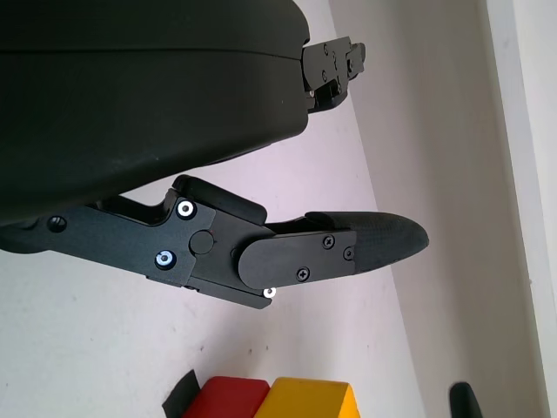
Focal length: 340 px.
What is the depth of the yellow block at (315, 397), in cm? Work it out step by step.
Real size: about 4.8 cm
Opposite edges: (266, 397), (354, 397)
Apparent size = 354 - 266 = 88 px
Depth = focal length * real size / apparent size = 340 * 4.8 / 88 = 18.5 cm
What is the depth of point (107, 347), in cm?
16.7
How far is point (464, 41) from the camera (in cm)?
44.3
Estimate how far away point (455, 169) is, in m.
0.502
